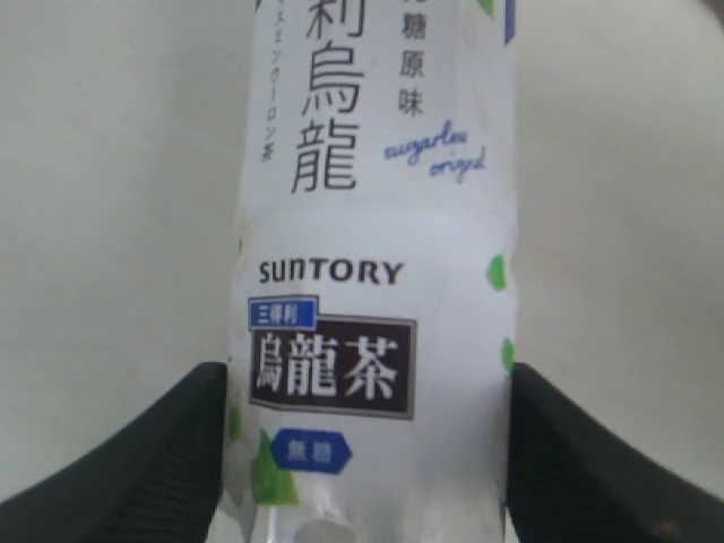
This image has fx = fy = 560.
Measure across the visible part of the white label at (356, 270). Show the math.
Actual size ≈ 5.2 cm
Edges: (235, 266), (511, 276)
Apparent size = √((511 - 235)² + (276 - 266)²) = 276 px
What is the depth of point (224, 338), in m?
0.159
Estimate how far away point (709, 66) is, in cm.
17.6
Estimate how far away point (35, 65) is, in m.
0.173
